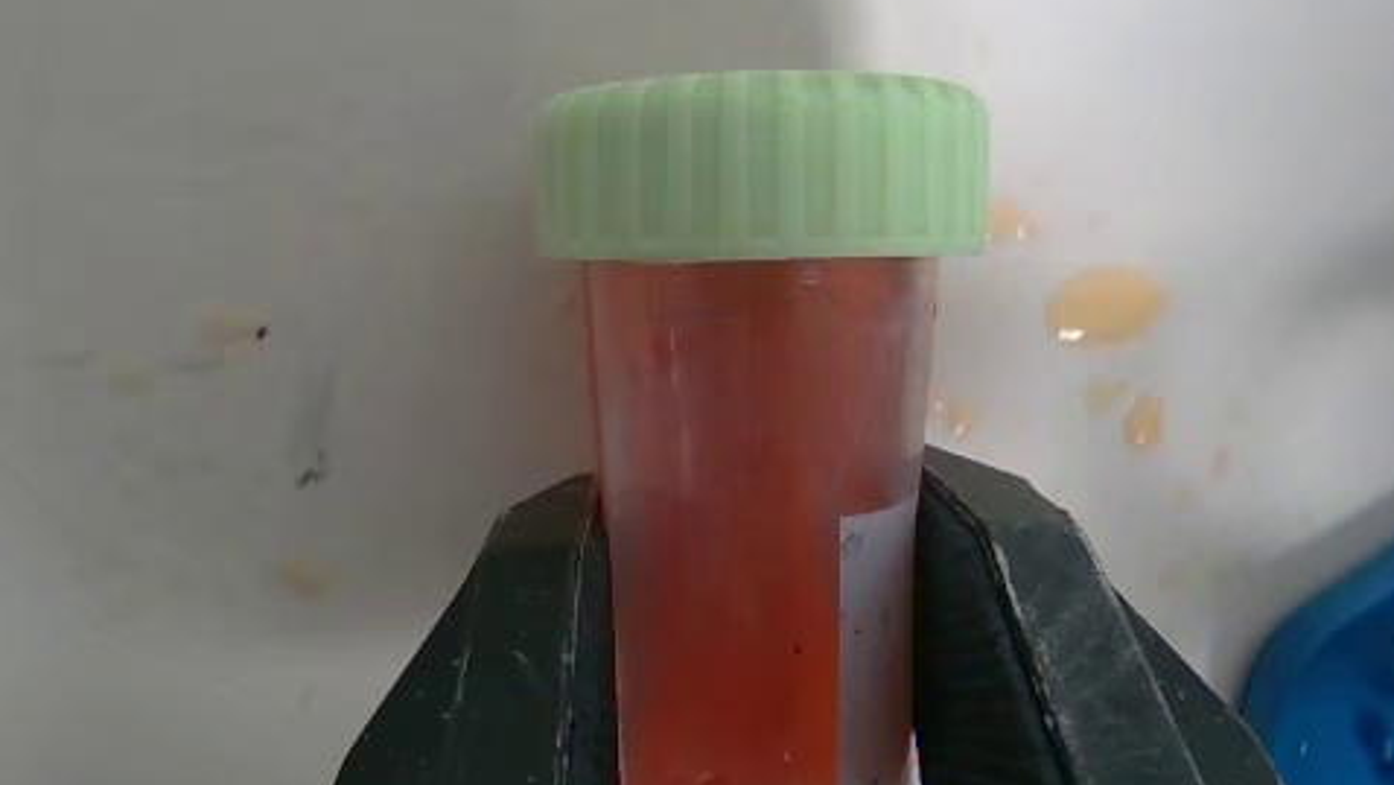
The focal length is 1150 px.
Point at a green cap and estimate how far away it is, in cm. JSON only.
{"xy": [739, 164], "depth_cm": 7.4}
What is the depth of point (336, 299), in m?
0.103
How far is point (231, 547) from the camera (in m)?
0.105
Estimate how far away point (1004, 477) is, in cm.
8.8
